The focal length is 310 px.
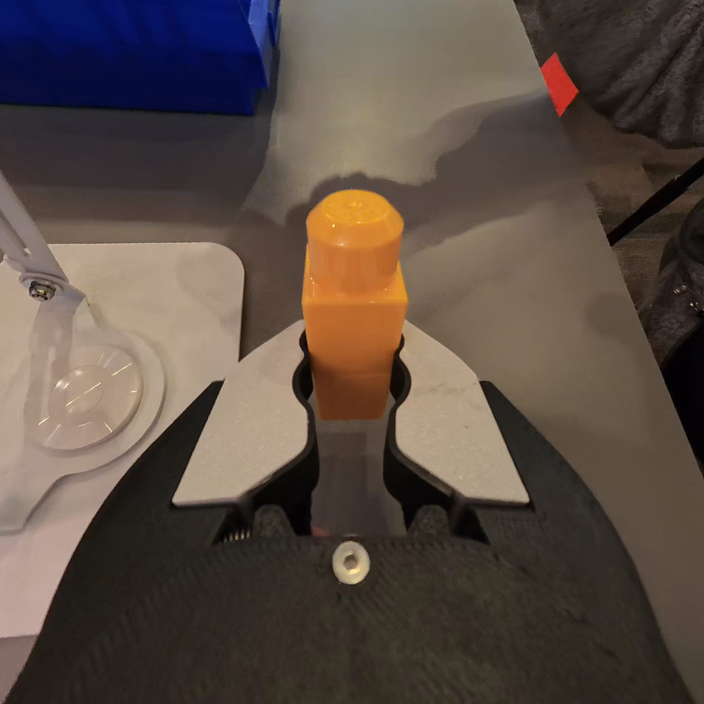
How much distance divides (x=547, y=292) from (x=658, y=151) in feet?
6.75

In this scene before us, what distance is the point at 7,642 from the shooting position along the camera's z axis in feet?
0.49

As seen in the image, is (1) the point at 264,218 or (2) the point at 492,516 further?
(1) the point at 264,218

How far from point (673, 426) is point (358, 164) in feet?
1.00

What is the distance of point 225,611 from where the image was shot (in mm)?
44

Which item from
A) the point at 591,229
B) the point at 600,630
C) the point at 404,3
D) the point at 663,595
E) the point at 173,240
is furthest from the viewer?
the point at 404,3

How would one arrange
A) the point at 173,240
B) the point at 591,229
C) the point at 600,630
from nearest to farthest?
the point at 600,630, the point at 173,240, the point at 591,229

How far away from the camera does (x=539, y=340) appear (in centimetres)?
22.1

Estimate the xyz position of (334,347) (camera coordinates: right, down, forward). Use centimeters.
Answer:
(-0.6, -0.2, 10.4)

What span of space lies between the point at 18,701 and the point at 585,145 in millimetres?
2117

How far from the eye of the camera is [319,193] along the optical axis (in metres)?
0.26

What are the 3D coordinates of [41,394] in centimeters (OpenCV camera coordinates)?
(-18.0, 2.5, 17.9)

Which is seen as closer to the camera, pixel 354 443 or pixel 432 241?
pixel 354 443

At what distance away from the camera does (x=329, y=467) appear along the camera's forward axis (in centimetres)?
18.5

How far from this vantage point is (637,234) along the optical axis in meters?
1.30

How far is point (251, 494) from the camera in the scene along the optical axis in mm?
63

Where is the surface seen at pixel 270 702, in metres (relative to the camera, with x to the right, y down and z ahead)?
(-0.010, 0.042, 0.037)

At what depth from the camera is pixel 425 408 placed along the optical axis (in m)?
0.08

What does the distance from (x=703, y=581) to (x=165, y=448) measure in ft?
0.94

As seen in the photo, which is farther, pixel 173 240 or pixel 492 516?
pixel 173 240

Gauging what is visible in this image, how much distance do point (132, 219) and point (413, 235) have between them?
0.22 metres

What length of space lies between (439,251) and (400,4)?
1.153ft

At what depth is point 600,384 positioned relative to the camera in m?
0.21
